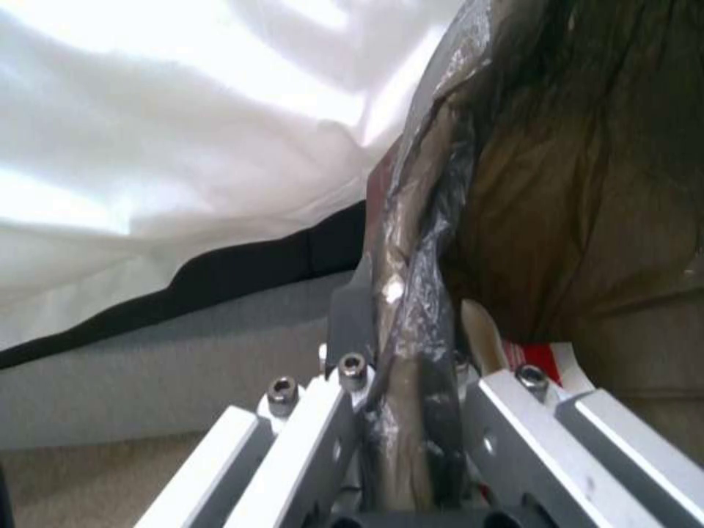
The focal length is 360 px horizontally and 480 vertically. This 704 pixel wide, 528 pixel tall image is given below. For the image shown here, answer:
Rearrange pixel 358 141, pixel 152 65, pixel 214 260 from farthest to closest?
1. pixel 214 260
2. pixel 358 141
3. pixel 152 65

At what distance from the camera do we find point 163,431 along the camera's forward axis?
0.494 meters

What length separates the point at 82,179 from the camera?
21.3 centimetres

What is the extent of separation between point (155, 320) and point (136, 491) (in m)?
0.204

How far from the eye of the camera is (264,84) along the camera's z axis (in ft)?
0.702

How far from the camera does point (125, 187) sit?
0.736 ft

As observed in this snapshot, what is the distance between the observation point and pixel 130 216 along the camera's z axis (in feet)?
0.777

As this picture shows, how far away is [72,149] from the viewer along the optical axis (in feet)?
0.666

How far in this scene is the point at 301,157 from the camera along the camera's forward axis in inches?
9.92

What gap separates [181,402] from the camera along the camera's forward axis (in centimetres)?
46.0

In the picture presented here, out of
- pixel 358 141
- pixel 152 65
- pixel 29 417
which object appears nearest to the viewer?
pixel 152 65

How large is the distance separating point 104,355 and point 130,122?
279 mm

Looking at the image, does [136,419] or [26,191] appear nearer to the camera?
[26,191]

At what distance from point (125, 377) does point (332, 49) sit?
382 mm

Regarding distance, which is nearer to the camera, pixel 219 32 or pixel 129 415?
pixel 219 32

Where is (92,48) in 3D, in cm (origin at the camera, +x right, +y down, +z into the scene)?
(-13.1, -8.2, 17.9)

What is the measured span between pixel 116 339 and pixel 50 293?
0.134 metres

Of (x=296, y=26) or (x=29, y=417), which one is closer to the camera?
(x=296, y=26)

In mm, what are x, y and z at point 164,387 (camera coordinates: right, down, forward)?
(-231, 114, 439)

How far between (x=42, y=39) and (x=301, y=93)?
129 mm

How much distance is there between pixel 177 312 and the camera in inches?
15.32

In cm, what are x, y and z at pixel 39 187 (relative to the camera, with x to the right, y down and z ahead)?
(-18.3, -3.4, 20.7)

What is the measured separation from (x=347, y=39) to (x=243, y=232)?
145 millimetres
